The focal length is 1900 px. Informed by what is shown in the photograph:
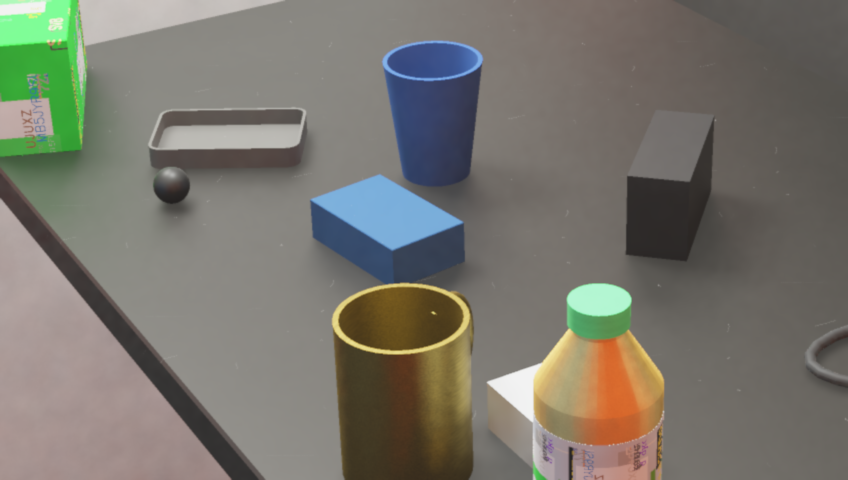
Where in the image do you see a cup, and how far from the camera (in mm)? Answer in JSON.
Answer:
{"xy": [434, 109], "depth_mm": 1309}

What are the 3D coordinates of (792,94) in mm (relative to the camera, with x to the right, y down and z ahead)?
(285, -112, 1464)

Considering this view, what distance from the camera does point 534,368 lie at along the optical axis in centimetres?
107.2

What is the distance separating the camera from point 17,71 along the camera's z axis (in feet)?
4.536

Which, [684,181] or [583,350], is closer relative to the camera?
[583,350]

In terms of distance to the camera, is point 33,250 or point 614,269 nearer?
point 614,269

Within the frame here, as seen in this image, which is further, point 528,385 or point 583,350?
point 528,385

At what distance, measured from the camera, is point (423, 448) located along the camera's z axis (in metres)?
0.998

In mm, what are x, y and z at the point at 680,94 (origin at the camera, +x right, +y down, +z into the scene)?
(199, -113, 1472)

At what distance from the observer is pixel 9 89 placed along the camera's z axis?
1388 millimetres

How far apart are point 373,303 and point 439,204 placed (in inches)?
11.79

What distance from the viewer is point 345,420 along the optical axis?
101.0 cm

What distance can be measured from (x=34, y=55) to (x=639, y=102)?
45.8 cm

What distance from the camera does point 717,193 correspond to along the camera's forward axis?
52.04 inches

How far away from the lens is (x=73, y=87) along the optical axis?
139.8 cm

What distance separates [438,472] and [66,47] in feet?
1.730

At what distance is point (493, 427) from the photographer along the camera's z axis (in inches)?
42.10

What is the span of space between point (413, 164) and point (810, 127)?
0.305m
